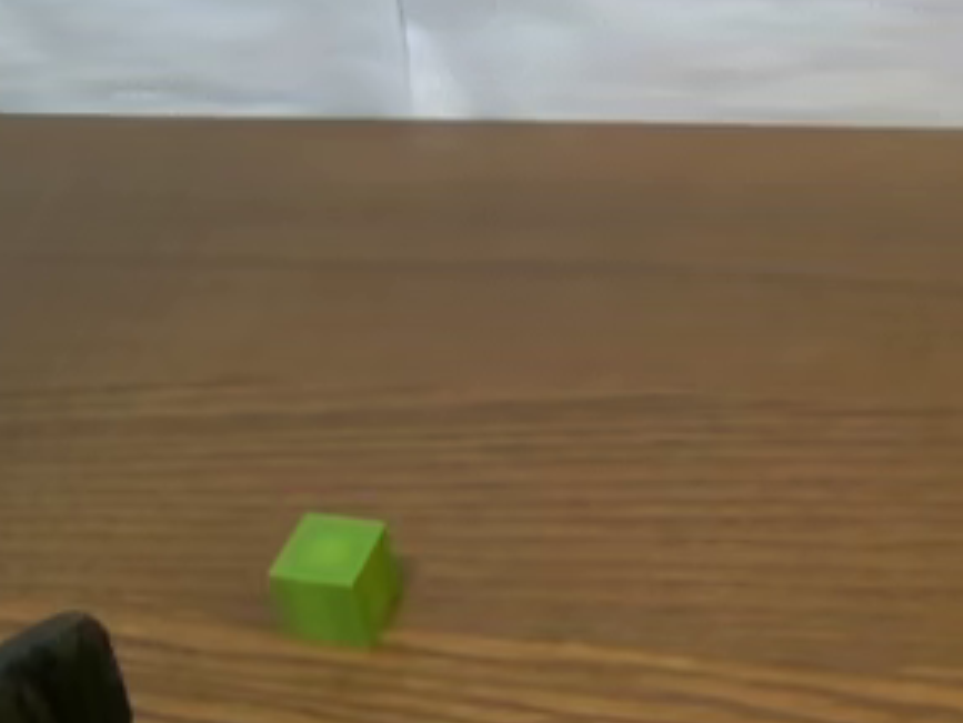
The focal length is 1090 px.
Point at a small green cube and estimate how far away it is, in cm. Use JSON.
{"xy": [334, 571], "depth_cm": 31.5}
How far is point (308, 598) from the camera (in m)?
0.32
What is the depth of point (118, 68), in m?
0.67
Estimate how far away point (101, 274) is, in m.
0.51
